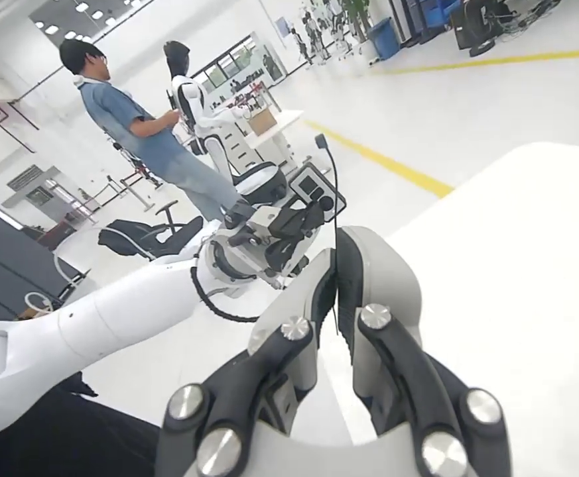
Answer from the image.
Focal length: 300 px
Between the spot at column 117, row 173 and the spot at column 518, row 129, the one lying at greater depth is the spot at column 117, row 173.
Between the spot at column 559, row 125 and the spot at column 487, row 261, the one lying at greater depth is the spot at column 559, row 125.
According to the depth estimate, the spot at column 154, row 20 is 19 ft from the camera.
